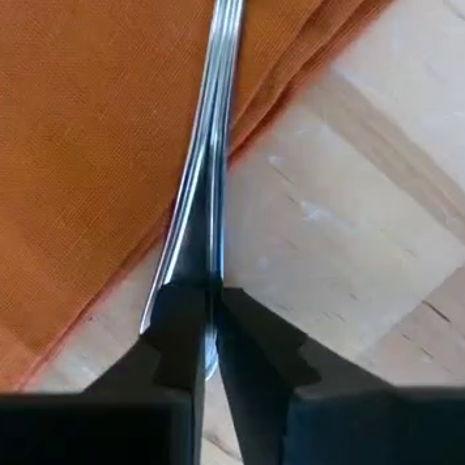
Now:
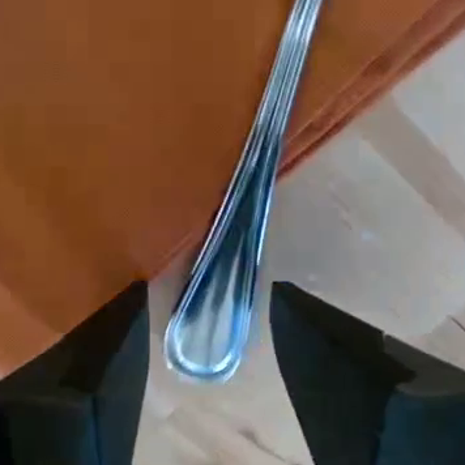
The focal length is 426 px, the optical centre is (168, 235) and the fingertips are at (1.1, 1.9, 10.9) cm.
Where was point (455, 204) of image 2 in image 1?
[412, 172]
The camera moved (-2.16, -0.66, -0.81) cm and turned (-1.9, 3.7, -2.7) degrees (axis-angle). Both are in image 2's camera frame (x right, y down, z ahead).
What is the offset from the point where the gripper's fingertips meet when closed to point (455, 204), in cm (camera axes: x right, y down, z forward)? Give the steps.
In image 1: (412, 172)
Lens distortion: small
With the camera's turn undone = (412, 172) rotated by (1.9, -3.7, 2.7) degrees = (381, 171)
Parallax in x = 381 − 455 = -74 px
Pixels from centre = 381 − 168 = 213 px
Depth = (focal length × move right − pixels from centre × move ahead) ÷ parallax = (426 × (-2.16) − 213 × (-0.81)) ÷ (-74) = (-920.16 − (-172.53)) ÷ (-74) = -747.63 ÷ (-74) = 10.1 cm
Right of the camera = (x − centre x) × depth ÷ focal length = (455 − 168) × 10.1 ÷ 426 = 6.8 cm
Down from the camera = (y − centre y) × depth ÷ focal length = (204 − 235) × 10.1 ÷ 426 = -0.7 cm
Offset = (right, down, depth) − fingertips = (6.8, -0.7, 10.1) − (1.1, 1.9, 10.9) = (5.7, -2.6, -0.8) cm
If I closed now, would that point be between the fingertips? no
